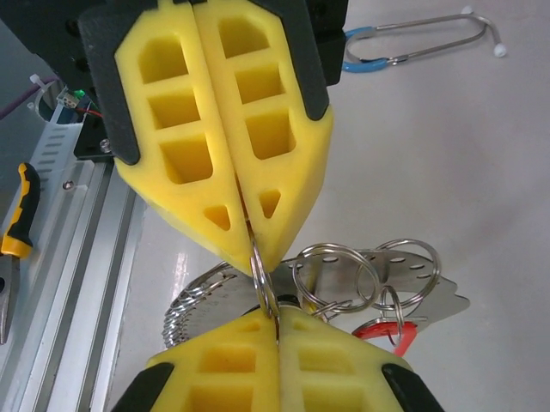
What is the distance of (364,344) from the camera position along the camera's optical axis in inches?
2.81

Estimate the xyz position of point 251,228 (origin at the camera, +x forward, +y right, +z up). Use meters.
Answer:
(0.078, -0.005, -0.005)

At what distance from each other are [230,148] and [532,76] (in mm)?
394

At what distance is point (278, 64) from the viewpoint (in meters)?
0.079

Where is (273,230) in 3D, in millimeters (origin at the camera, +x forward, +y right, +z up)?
(77, 0, -6)

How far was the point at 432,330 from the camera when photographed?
22.6 centimetres

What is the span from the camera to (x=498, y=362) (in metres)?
0.213

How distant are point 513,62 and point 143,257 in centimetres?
41.1

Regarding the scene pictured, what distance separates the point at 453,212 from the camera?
26.8 cm

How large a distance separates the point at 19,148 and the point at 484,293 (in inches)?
17.21

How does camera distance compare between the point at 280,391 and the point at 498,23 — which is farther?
the point at 498,23

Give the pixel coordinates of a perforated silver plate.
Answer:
[434, 302]

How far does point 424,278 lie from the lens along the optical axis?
12.9 cm

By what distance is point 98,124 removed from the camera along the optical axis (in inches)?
13.32

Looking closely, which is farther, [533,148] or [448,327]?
[533,148]

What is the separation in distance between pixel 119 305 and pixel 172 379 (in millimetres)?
221

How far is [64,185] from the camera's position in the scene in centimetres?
30.7

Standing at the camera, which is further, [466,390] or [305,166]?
[466,390]
